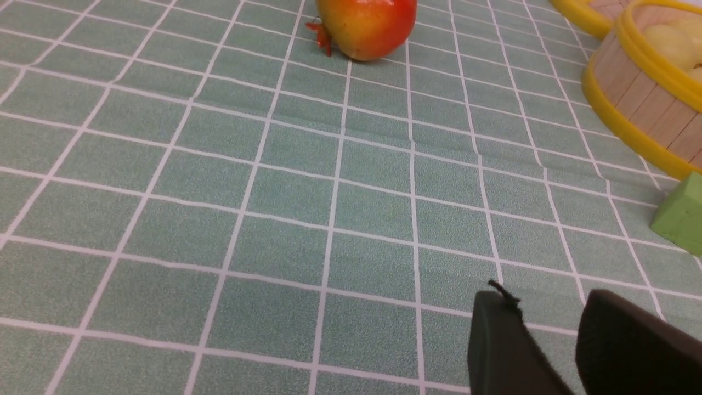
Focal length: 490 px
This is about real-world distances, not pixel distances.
Input: What is the direct line distance between the spot at pixel <615, 220> and the spot at pixel <620, 141>?
Output: 0.107 metres
Input: Which is closer: the spot at pixel <620, 141>, the spot at pixel <267, 207>?
Output: the spot at pixel <267, 207>
Input: Need the closer of the spot at pixel <610, 240> and the spot at pixel <524, 137> to the camera.
Output: the spot at pixel <610, 240>
Input: What is the distance between the camera and the spot at pixel <559, 266>?
Output: 0.294 metres
Input: How distant is the spot at pixel <267, 207> from the spot at pixel <559, 266>?
Output: 0.173 metres
